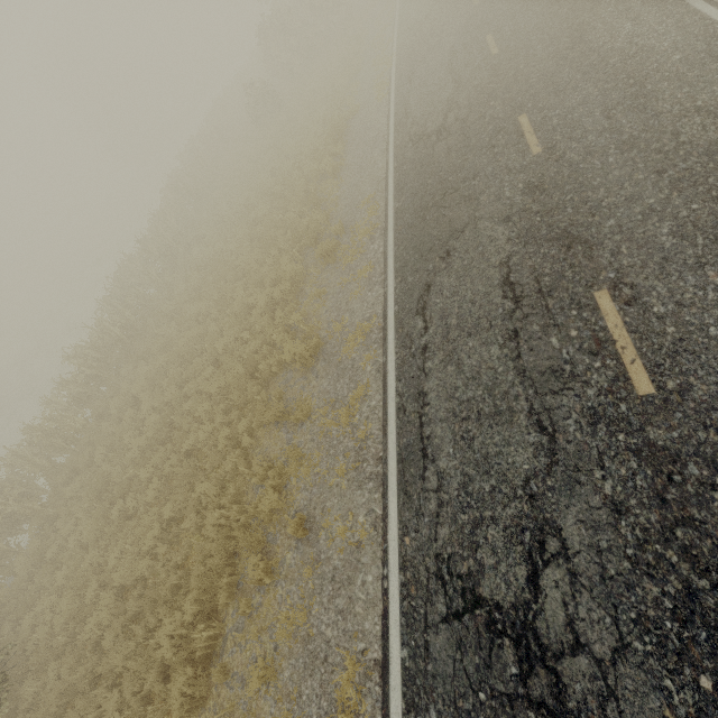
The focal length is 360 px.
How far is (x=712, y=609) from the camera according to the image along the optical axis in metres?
3.33

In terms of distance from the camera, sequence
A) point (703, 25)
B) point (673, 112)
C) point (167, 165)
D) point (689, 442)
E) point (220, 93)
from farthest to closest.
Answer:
point (220, 93), point (167, 165), point (703, 25), point (673, 112), point (689, 442)

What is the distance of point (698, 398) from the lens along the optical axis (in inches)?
164

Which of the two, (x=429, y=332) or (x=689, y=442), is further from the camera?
(x=429, y=332)

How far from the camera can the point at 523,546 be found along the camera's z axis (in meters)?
4.39

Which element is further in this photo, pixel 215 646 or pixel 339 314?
pixel 339 314

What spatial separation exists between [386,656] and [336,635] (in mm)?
935

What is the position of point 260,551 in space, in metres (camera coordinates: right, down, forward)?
(-1.86, 3.65, 6.80)

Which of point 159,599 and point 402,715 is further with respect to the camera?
point 159,599

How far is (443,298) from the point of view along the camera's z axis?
7160 mm

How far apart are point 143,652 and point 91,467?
24.5 ft

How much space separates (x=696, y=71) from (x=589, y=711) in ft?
33.0

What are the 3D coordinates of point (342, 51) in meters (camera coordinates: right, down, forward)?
(-0.96, -18.23, 21.25)

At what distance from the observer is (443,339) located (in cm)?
666

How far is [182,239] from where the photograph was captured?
19500 mm

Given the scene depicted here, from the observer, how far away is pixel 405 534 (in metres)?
5.31

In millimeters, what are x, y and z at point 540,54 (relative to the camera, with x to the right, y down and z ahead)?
(4838, -8133, 9586)

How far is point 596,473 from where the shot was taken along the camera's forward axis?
433 cm

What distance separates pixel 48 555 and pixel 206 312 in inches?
348

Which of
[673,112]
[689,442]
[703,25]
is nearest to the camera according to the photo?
[689,442]

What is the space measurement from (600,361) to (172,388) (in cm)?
1136

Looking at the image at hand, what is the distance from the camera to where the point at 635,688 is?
3.36m
